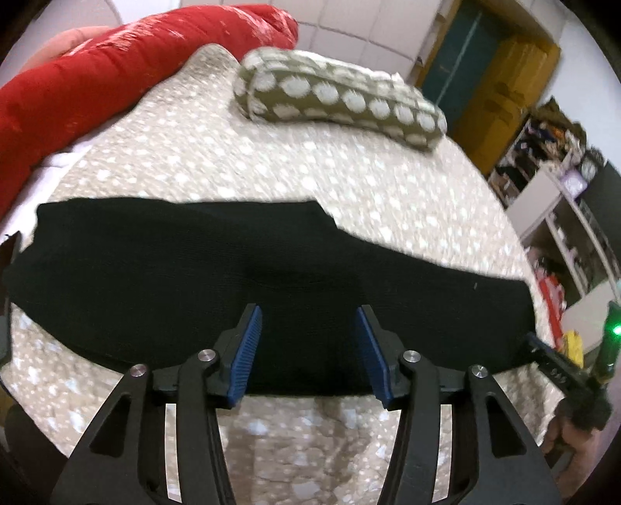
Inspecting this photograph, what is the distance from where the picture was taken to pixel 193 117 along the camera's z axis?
0.319 metres

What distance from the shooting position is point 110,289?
0.132m

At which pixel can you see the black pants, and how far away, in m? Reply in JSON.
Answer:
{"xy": [194, 264], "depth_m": 0.161}

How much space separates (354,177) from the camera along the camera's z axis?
0.981 ft

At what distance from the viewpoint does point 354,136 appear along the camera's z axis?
1.241 ft

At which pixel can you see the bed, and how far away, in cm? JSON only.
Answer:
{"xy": [271, 175], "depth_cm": 26.2}

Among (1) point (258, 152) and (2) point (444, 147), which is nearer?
(1) point (258, 152)

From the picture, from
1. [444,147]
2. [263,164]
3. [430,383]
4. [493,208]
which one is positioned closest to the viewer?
[430,383]

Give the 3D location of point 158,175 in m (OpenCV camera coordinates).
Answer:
(-0.168, -0.089, 0.221)

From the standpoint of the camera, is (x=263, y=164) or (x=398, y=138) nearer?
(x=263, y=164)

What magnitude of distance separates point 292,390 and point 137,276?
0.446ft

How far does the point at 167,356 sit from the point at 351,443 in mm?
134

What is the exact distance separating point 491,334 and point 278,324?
21.3cm

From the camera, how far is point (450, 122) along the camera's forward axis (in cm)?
254.6

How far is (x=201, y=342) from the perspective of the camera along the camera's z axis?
0.430ft

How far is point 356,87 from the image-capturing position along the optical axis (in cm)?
32.1

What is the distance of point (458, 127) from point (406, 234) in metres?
3.416

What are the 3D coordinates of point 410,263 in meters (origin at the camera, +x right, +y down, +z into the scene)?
(0.096, 0.008, 0.208)

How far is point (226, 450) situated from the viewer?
105 millimetres
